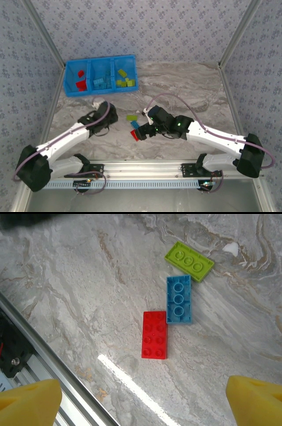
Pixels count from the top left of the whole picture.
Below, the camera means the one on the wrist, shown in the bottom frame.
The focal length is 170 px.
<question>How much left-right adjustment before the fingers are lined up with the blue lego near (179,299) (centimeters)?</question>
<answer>Right: 5.0 centimeters.</answer>
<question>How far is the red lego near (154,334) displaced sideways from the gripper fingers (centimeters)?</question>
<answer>Right: 1.6 centimeters.</answer>
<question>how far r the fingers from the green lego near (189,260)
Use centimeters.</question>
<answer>20.2 centimeters.</answer>
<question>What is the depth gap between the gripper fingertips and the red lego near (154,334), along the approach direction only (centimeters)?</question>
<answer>12.9 centimeters.</answer>
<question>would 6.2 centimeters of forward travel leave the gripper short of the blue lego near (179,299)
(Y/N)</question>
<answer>Y.</answer>
